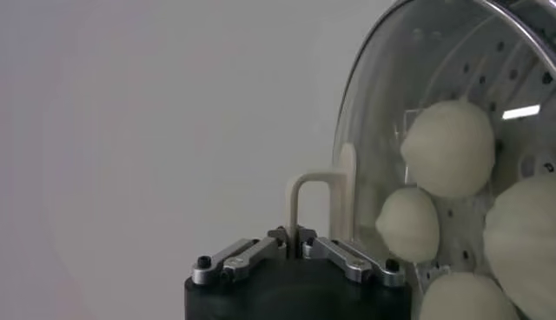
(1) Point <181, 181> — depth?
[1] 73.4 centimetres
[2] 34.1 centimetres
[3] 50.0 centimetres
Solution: 3
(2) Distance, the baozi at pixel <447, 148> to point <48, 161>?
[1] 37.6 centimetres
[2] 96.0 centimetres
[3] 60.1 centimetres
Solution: 3
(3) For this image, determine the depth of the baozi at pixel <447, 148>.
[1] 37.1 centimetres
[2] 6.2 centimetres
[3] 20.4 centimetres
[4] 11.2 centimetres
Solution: 3
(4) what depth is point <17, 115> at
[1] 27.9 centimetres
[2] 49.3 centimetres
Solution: 2
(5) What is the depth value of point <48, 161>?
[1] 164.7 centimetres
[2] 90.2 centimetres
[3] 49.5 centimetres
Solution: 3
